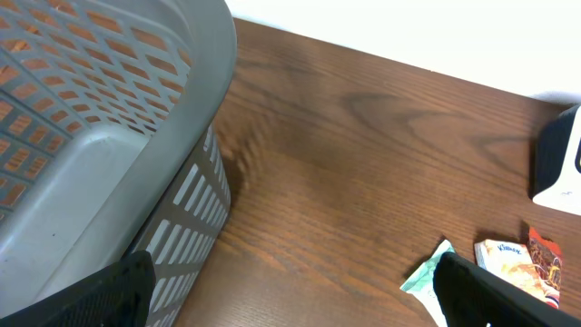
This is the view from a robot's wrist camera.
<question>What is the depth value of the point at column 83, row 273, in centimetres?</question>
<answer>Measured from the camera, the point at column 83, row 273 is 10.7 centimetres away.</answer>
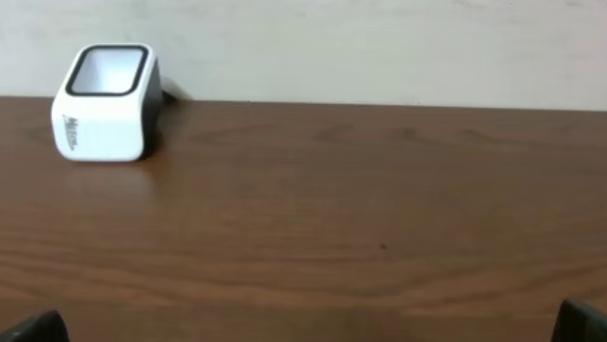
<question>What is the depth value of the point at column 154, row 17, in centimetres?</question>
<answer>Measured from the camera, the point at column 154, row 17 is 56.0 centimetres away.</answer>
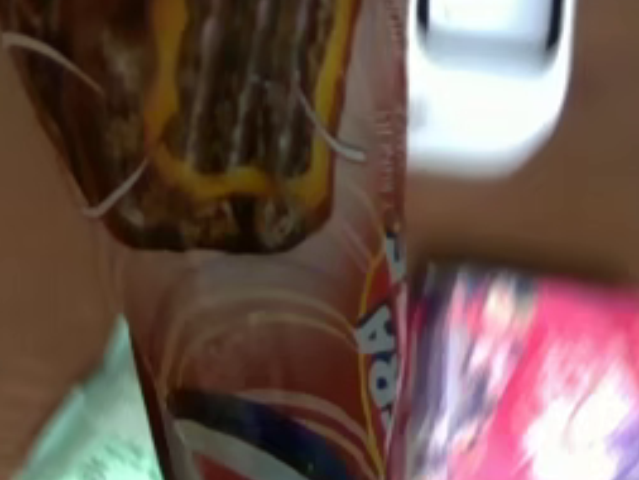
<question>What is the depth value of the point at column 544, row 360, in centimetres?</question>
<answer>Measured from the camera, the point at column 544, row 360 is 33.3 centimetres away.</answer>
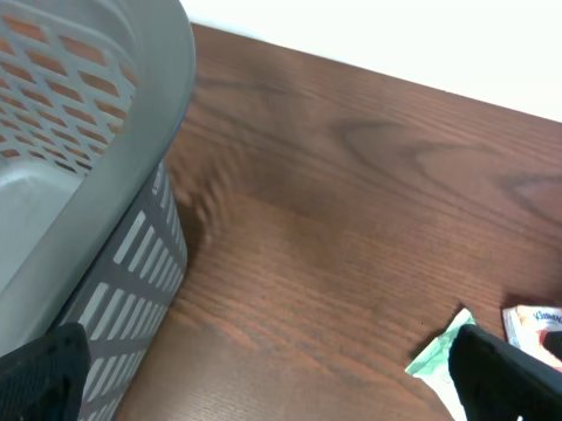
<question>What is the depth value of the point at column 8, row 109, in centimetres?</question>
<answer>Measured from the camera, the point at column 8, row 109 is 30.5 centimetres away.</answer>
